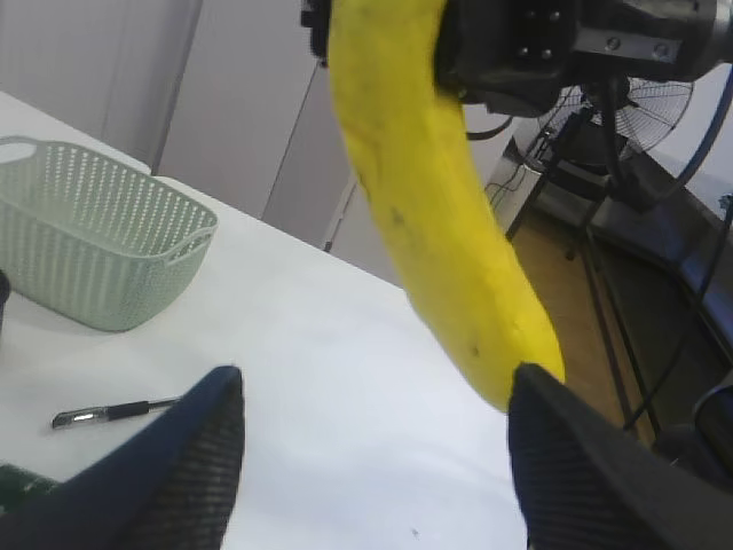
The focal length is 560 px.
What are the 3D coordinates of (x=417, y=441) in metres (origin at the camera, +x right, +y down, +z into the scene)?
(0.048, 0.179, 0.543)

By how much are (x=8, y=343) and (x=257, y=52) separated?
4.787 ft

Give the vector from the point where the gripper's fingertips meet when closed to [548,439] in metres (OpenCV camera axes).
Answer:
(0.028, -0.001, -0.025)

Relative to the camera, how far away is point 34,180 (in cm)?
59.2

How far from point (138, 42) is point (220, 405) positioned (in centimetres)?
173.6

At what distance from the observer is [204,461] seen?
95 millimetres

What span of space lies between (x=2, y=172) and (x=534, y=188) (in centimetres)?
235.8

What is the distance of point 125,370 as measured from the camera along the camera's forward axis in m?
0.48

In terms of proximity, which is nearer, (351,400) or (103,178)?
(351,400)

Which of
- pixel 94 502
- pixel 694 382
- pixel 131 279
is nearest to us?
pixel 94 502

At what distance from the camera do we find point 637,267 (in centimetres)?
401.5

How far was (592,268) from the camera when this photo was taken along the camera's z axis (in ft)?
12.48

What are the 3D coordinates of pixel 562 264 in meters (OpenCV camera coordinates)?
(1.262, 0.054, 3.657)

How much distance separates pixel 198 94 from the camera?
183.0cm

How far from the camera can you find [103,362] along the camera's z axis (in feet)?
1.59

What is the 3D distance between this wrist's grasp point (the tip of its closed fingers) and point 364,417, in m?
0.44

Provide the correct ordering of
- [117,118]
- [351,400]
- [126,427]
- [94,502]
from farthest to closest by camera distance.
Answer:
[117,118], [351,400], [126,427], [94,502]

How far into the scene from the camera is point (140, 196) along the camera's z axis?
0.61 metres

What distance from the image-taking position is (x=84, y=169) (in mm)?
613

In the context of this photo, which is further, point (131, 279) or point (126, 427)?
point (131, 279)

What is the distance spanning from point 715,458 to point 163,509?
497 mm

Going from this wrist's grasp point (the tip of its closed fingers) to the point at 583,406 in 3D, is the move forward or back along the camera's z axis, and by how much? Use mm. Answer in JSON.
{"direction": "back", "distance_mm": 25}

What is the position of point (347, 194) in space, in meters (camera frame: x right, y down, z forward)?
(-0.067, -0.204, 1.860)

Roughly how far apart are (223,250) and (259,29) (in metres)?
1.21

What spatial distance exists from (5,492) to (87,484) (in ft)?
0.94

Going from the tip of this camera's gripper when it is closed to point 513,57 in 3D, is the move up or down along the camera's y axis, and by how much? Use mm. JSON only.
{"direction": "up", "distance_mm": 109}

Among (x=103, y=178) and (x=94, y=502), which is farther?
(x=103, y=178)
